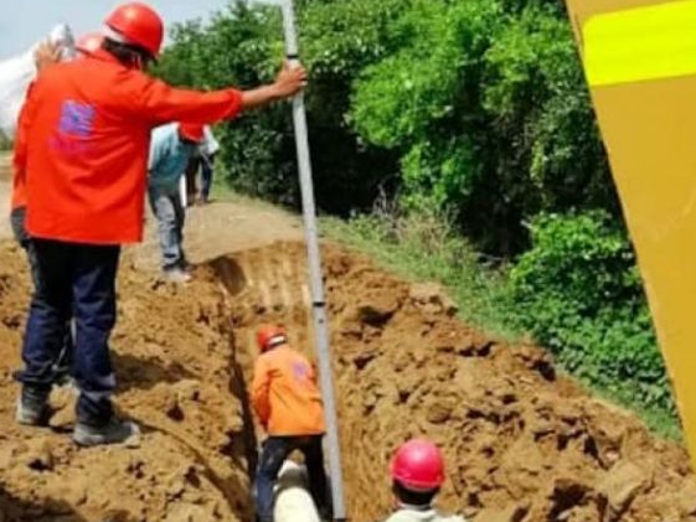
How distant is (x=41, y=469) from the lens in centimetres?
785

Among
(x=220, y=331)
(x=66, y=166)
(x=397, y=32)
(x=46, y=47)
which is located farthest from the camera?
(x=397, y=32)

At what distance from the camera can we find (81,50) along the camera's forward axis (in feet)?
24.4

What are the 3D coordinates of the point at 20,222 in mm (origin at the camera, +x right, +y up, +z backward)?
(-1789, 209, -9125)

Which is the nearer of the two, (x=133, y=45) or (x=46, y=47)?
(x=133, y=45)

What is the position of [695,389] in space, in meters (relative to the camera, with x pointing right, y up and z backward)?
(0.58, -0.22, -2.71)

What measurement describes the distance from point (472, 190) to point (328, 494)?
7984 mm

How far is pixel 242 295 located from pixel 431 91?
13.3 ft

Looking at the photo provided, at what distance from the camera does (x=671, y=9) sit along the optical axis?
2.64 metres

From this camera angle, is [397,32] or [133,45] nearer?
[133,45]

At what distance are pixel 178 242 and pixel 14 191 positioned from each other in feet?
15.9

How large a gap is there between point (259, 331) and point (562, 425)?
3.24 meters

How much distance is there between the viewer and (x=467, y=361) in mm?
11767

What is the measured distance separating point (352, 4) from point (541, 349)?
1036 cm

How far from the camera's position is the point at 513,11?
1706 cm

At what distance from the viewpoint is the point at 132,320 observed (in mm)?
12015

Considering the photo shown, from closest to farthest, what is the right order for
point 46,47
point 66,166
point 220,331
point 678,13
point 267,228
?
point 678,13
point 66,166
point 46,47
point 220,331
point 267,228

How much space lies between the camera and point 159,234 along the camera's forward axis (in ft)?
46.5

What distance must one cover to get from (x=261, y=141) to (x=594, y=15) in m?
20.4

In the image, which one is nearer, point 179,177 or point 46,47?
point 46,47

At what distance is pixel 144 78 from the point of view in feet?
23.2

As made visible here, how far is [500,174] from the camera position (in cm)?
1779

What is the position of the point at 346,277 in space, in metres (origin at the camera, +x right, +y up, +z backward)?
(-0.01, -0.14, -14.31)
